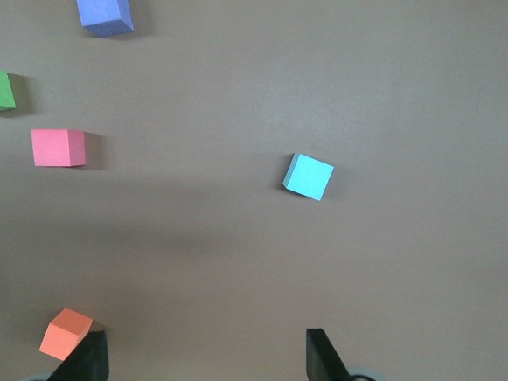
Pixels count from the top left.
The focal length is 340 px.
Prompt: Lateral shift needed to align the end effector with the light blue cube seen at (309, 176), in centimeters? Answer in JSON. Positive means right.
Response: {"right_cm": 14.0}

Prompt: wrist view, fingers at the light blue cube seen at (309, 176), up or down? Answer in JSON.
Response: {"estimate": "up"}

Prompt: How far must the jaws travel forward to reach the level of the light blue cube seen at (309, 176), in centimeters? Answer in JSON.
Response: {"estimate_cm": 38.4}

